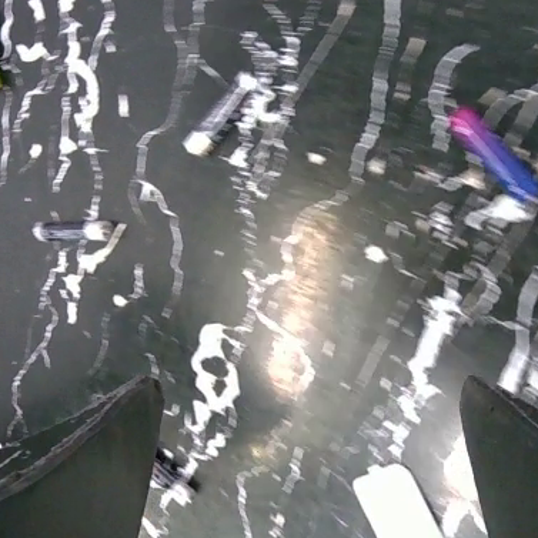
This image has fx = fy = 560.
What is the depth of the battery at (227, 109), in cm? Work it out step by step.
Real size ≈ 4.3 cm
Edges: (192, 153), (253, 78)
Size in pixels = √((253 − 192)² + (153 − 78)²) = 97 px
Depth = focal length × real size ÷ size in pixels = 560 × 4.3 ÷ 97 = 24.8 cm
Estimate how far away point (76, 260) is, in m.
0.29
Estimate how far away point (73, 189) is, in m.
0.28
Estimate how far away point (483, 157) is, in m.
0.21
